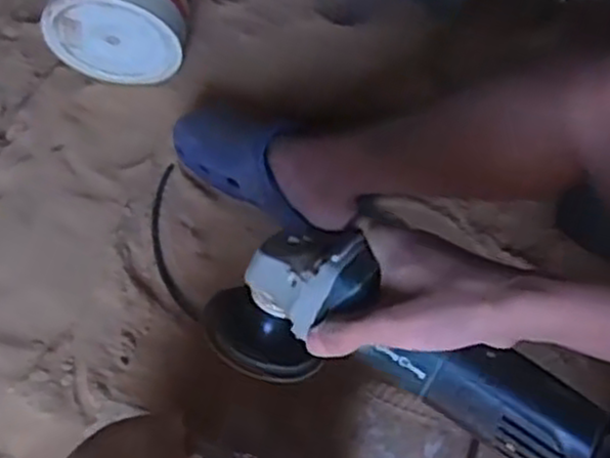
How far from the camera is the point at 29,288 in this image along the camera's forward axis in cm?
89.7

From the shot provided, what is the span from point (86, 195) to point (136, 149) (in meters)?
0.092

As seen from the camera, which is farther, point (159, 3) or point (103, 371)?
point (159, 3)

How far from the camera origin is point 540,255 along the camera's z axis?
0.895 m

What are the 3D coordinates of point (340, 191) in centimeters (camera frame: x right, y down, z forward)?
(3.8, -4.1, 83.0)

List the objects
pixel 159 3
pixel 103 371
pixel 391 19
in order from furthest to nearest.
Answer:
pixel 391 19 > pixel 159 3 > pixel 103 371

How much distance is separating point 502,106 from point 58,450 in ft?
1.883

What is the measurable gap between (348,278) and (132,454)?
0.206 m

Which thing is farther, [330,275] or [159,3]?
[159,3]

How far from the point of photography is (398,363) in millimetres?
499

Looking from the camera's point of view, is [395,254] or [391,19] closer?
[395,254]

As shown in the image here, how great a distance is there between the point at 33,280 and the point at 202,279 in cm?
20.3

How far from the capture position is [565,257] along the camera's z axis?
89.1 centimetres

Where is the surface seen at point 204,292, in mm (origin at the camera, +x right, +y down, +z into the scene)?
(-118, 75, 888)

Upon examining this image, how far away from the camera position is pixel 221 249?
2.973 ft

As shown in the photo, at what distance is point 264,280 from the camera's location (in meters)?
0.523

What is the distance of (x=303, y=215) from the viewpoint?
0.874 metres

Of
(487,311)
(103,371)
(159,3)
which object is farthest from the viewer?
(159,3)

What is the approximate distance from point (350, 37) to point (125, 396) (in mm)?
564

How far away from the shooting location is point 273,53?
1069 millimetres

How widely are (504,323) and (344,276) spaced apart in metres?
0.106

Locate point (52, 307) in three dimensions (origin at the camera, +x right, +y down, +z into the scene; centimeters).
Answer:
(-29.7, 9.3, 88.7)

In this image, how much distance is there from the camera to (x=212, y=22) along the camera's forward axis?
3.553ft
